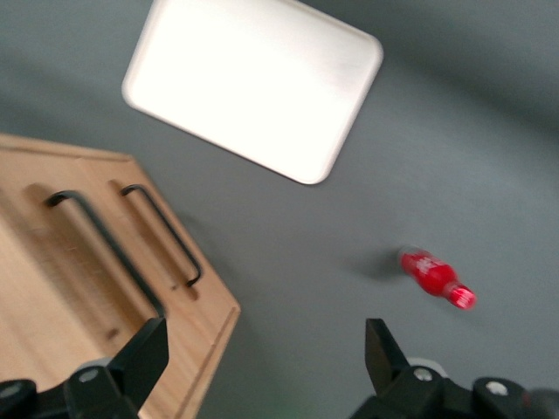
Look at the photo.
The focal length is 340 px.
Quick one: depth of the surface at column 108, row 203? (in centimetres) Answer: 43.1 cm
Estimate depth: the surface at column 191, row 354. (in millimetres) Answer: 400 mm
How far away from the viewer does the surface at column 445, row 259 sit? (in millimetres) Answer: 601 mm
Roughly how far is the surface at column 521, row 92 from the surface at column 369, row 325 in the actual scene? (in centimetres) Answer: 62.1 cm
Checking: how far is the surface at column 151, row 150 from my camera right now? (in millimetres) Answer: 600 mm
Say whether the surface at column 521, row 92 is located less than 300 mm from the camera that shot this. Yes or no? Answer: no
